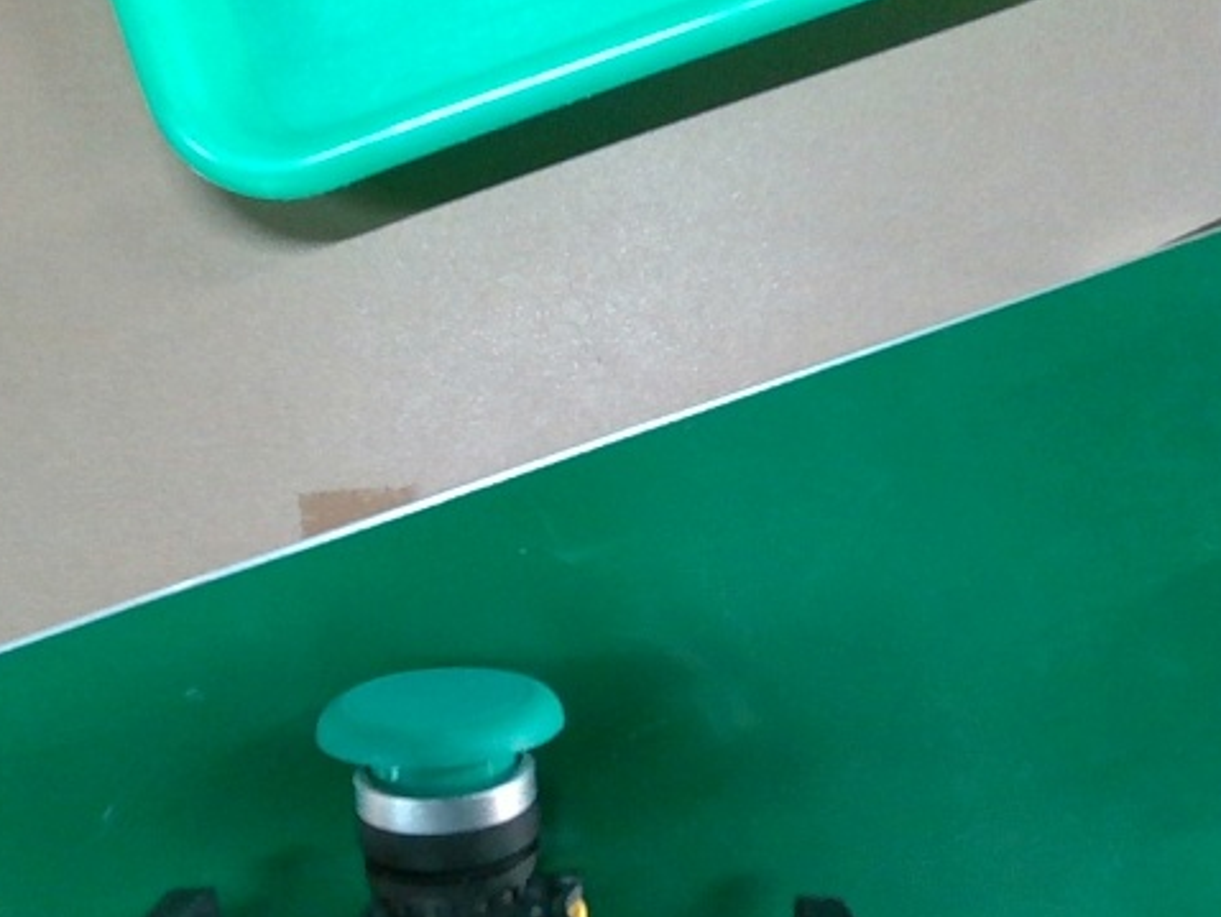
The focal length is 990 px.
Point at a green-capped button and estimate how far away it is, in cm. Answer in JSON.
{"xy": [435, 731], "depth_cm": 15.5}
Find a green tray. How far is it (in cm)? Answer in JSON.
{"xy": [300, 67], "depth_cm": 23.5}
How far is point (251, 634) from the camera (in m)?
0.174
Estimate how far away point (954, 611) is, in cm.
17.5
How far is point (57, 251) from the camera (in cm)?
23.8
